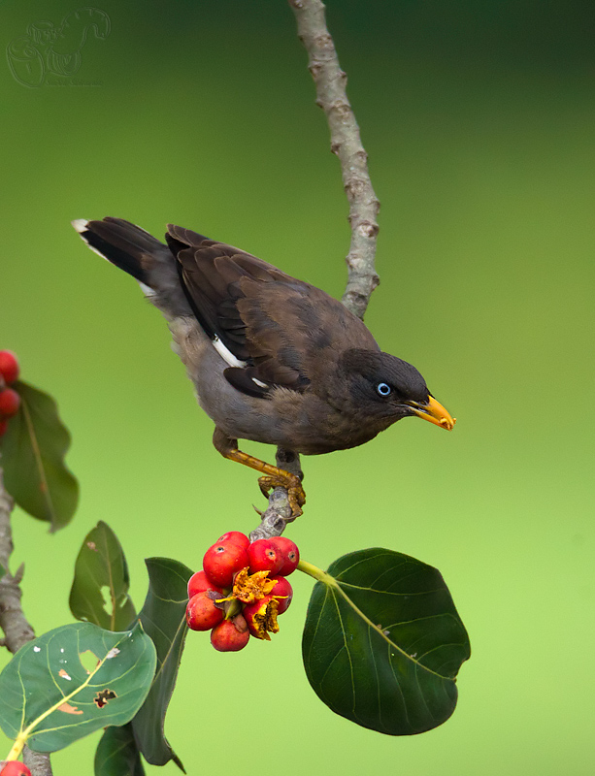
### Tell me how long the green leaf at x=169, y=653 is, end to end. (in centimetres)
roughly 8.8 cm

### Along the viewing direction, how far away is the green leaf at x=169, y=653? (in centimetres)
roughly 49.8 cm

